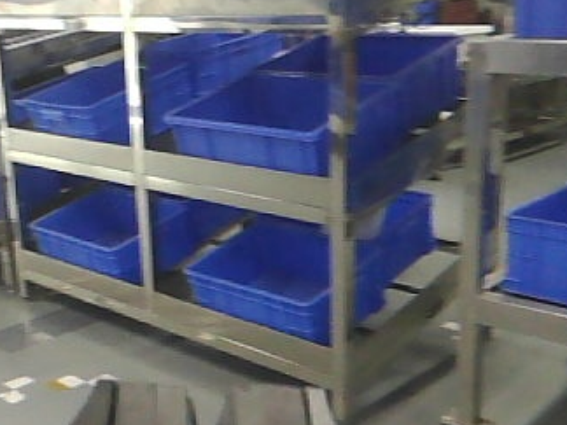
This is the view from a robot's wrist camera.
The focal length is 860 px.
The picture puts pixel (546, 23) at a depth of 1.55 m.
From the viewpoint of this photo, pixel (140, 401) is 0.10 m away.
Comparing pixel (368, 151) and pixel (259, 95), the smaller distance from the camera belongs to pixel (368, 151).
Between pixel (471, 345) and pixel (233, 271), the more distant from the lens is pixel (233, 271).
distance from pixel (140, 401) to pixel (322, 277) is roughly 2.08 m
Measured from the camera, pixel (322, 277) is 2.17 m away.
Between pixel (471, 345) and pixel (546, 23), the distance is 0.60 m.
